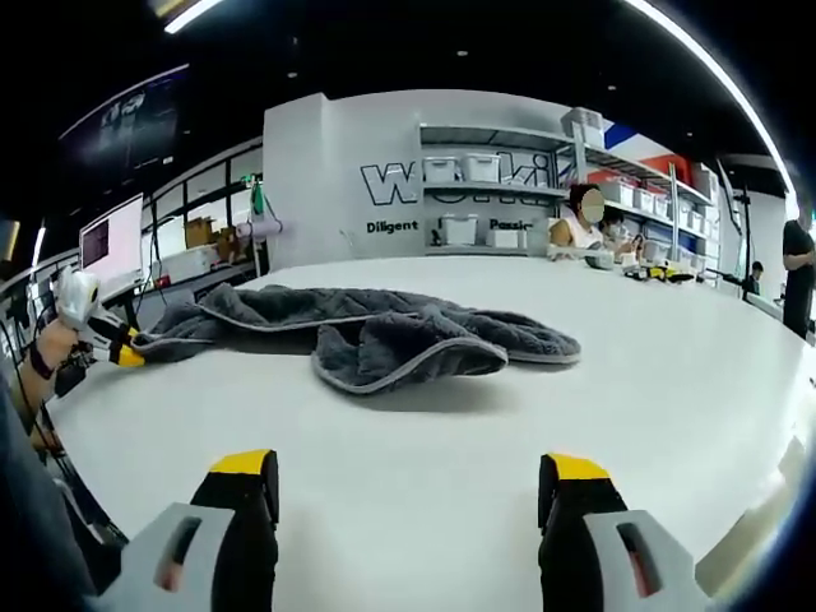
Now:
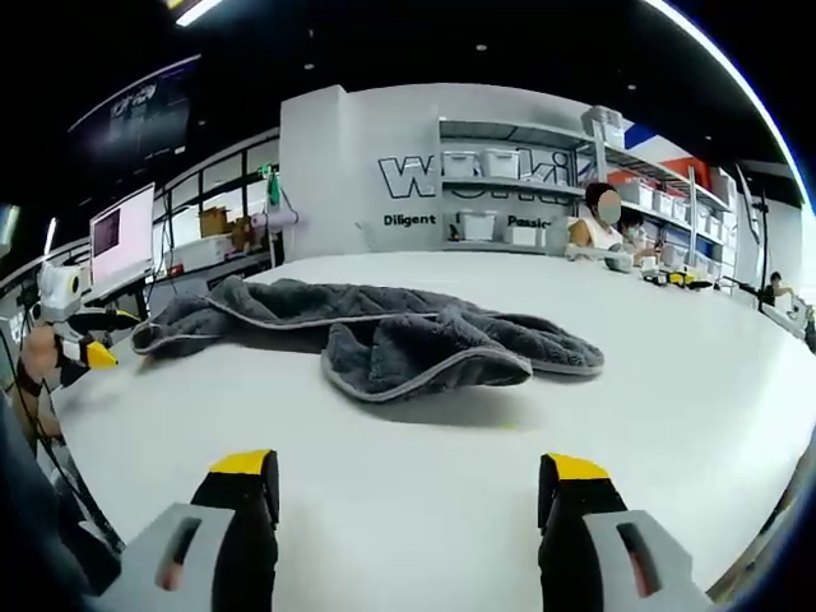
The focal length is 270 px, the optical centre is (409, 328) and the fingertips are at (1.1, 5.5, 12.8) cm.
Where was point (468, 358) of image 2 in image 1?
[447, 348]
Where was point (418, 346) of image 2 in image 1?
[401, 341]
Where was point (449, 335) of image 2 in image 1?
[429, 330]
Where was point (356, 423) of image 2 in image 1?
[347, 418]
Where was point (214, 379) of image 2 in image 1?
[207, 383]
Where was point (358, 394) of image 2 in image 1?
[347, 387]
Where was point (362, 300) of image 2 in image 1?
[348, 302]
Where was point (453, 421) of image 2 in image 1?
[436, 409]
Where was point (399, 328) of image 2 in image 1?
[383, 326]
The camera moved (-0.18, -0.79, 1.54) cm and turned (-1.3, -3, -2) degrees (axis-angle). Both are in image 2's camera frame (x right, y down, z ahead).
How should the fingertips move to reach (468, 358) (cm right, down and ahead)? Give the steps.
Same point in image 1: (447, 348)
Lens distortion: too large to triangulate
Depth by eye: about 16.5 cm
Right of the camera = (x - centre x) * depth / focal length = (468 - 409) * 16.5 / 270 = 3.6 cm
Down from the camera = (y - centre y) * depth / focal length = (358 - 328) * 16.5 / 270 = 1.8 cm
From the fingertips = (right, down, depth) - fingertips = (3.6, 1.8, 16.5) - (1.1, 5.5, 12.8) = (2.5, -3.7, 3.7) cm
Between the fingers? no
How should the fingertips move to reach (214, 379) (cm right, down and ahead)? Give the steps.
Same point in image 1: (207, 383)
Lens distortion: too large to triangulate
Depth by eye: about 22.4 cm
Right of the camera: about -20.2 cm
Down from the camera: about 5.3 cm
From the fingertips = (right, down, depth) - fingertips = (-20.2, 5.3, 22.4) - (1.1, 5.5, 12.8) = (-21.3, -0.2, 9.6) cm
Between the fingers? no
